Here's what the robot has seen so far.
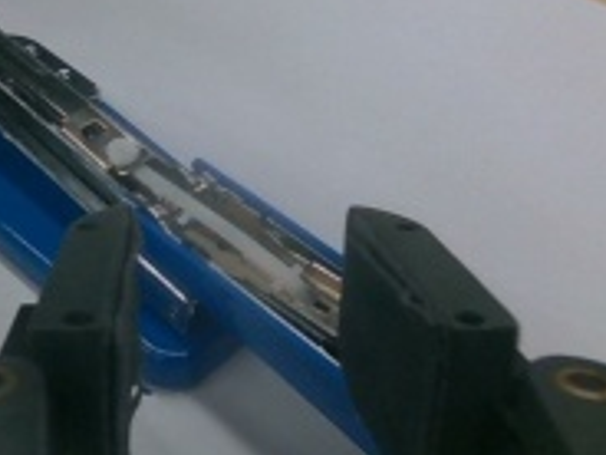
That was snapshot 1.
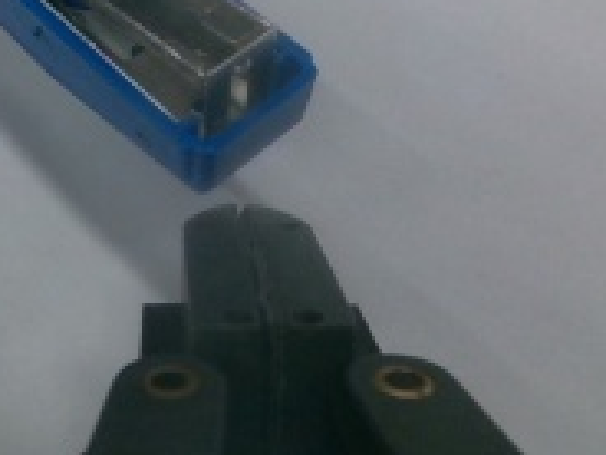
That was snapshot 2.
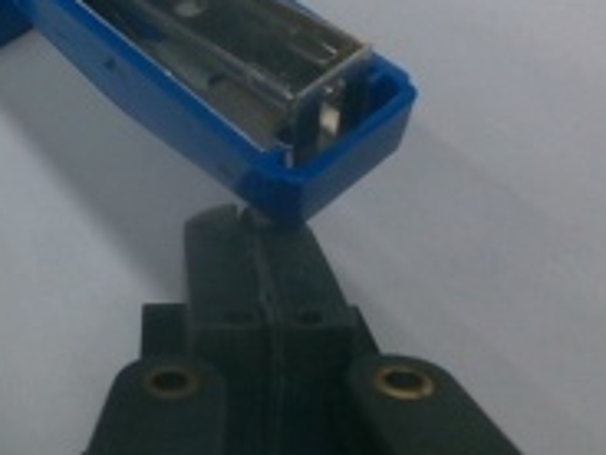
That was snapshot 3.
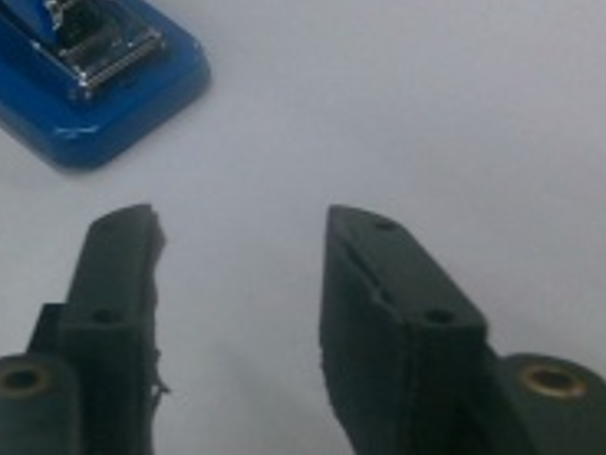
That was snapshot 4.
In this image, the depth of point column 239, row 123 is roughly 0.18 m.
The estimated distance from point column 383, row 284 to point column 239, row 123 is 0.11 m.
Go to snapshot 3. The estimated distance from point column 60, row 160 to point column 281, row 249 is 0.06 m.
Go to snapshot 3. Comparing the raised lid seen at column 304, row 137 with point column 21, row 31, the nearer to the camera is the raised lid seen at column 304, row 137.
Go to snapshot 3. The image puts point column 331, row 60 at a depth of 0.10 m.
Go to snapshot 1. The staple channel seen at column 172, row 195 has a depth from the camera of 0.16 m.
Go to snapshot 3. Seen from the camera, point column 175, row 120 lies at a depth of 0.10 m.
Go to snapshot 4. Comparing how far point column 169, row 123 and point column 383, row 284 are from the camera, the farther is point column 169, row 123.
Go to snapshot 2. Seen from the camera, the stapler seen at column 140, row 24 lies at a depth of 0.10 m.
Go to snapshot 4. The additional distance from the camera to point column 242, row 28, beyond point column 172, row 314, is 0.05 m.
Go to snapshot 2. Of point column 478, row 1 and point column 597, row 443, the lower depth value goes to point column 597, row 443.
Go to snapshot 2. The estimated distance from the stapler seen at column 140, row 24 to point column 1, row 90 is 0.05 m.
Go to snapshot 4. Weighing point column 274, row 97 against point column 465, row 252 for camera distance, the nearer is point column 465, row 252.
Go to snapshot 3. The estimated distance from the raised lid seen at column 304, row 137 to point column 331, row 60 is 0.01 m.
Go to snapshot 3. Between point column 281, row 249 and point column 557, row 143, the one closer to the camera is point column 281, row 249.
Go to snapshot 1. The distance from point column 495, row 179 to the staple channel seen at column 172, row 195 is 0.11 m.
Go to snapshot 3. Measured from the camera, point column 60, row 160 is 0.13 m away.
